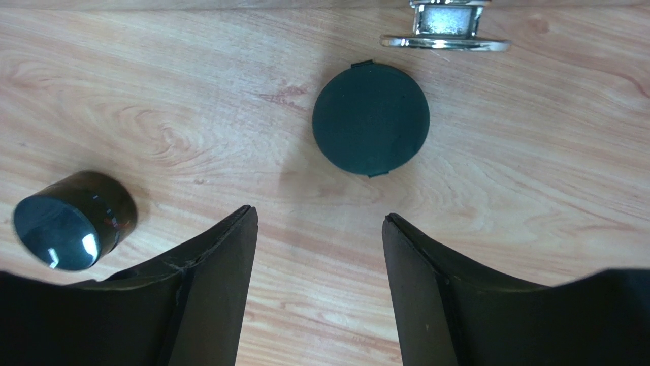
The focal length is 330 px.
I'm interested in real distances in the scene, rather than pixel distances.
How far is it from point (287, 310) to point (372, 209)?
9.1 centimetres

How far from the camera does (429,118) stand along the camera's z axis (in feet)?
0.507

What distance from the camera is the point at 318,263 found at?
19.4 cm

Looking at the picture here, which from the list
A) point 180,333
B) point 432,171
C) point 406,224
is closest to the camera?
point 180,333

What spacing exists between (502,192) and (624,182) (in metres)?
0.056

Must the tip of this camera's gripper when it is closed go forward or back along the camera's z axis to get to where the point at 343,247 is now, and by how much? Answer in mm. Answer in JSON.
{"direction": "forward", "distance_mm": 39}

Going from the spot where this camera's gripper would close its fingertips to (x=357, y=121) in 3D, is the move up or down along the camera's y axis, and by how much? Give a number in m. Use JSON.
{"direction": "up", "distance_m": 0.045}

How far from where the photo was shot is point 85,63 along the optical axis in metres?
0.159

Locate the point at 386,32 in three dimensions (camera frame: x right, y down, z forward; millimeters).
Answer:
(29, -65, 142)

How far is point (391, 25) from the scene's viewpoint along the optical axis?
14.0 centimetres

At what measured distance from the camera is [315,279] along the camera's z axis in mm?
199

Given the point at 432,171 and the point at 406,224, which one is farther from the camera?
the point at 432,171

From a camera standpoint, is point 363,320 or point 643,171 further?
point 363,320

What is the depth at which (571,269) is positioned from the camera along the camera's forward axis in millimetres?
181

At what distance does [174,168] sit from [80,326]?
141 millimetres

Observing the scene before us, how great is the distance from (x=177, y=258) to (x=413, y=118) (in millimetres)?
110

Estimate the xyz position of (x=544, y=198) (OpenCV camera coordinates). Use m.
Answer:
(0.114, 0.008, 0.166)

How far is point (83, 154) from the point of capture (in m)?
0.179

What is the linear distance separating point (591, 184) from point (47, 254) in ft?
0.910

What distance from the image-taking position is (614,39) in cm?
13.5

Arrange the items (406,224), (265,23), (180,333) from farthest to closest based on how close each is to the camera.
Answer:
1. (265,23)
2. (406,224)
3. (180,333)

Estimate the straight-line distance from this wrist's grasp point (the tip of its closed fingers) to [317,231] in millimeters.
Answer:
37

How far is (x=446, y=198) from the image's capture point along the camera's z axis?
0.170 m

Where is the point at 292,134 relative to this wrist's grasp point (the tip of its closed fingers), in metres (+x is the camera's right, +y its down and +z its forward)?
(-0.013, -0.041, 0.014)

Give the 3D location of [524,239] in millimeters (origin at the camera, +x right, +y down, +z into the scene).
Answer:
(111, 31, 176)

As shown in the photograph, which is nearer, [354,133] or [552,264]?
[354,133]

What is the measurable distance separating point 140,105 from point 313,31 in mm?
94
